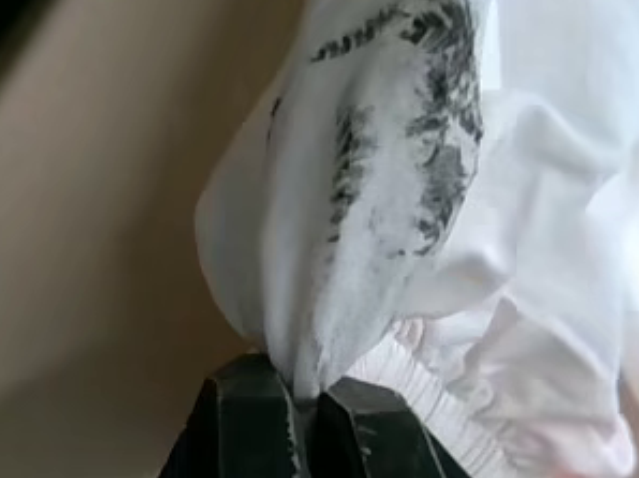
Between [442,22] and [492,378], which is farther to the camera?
[492,378]

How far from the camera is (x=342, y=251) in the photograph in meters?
0.08

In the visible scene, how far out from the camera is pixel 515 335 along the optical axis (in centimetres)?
13.0

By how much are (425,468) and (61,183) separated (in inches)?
2.97

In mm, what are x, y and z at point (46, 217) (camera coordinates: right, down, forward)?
(-40, -3, 121)

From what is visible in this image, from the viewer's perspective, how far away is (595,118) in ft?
0.46

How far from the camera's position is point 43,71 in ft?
0.41

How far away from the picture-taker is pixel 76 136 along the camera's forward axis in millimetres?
126

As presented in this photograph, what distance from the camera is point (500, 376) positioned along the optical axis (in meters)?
0.13

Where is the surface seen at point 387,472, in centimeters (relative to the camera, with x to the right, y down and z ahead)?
(0.6, 2.0, 7.0)

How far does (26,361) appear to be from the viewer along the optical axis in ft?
0.39

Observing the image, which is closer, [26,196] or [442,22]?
[442,22]

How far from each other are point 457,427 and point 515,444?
0.01 m

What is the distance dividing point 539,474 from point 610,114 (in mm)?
59

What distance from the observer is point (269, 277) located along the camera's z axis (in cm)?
8.5

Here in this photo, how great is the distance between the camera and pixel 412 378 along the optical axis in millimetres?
120

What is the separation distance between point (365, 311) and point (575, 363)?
0.06 meters

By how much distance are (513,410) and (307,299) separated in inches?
2.47

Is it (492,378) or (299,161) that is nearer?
(299,161)

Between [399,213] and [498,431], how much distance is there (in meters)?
0.06

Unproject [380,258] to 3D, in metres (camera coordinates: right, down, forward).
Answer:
(0.006, 0.002, 0.086)
